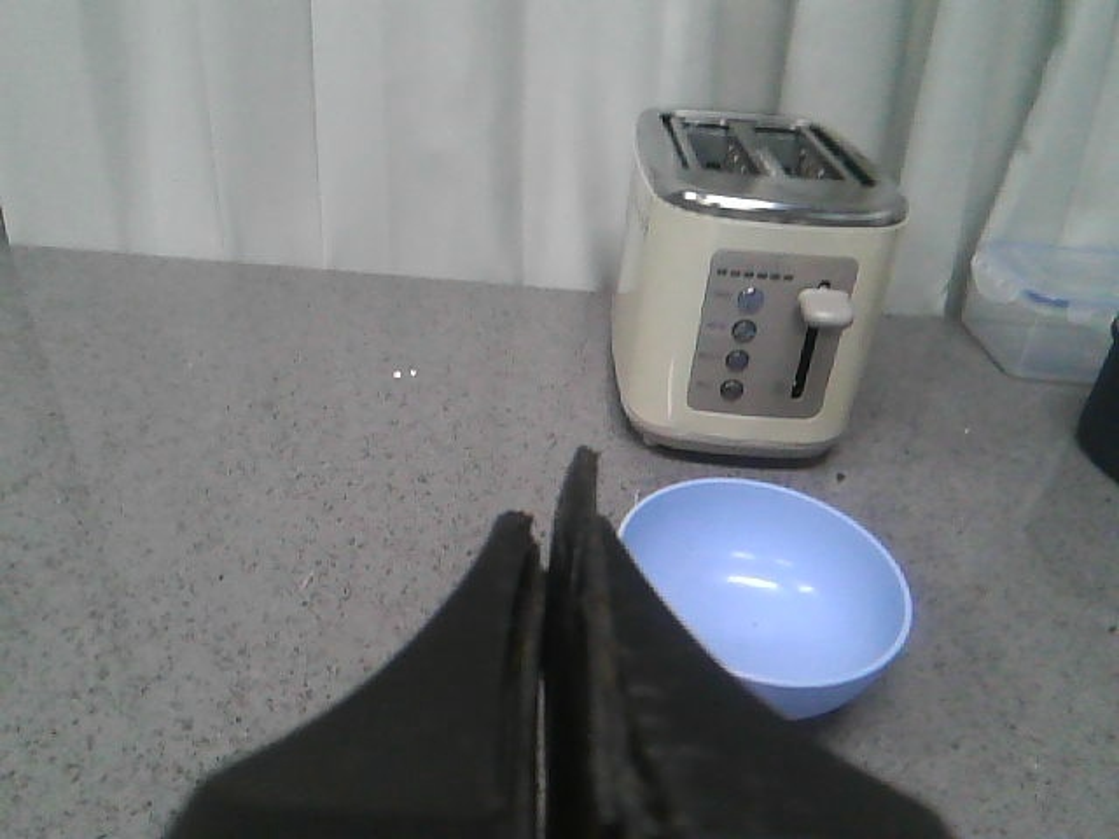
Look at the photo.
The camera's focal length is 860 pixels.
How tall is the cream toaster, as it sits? 179 millimeters
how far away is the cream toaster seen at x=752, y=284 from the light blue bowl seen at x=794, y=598 173 millimeters
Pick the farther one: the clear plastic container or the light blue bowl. the clear plastic container
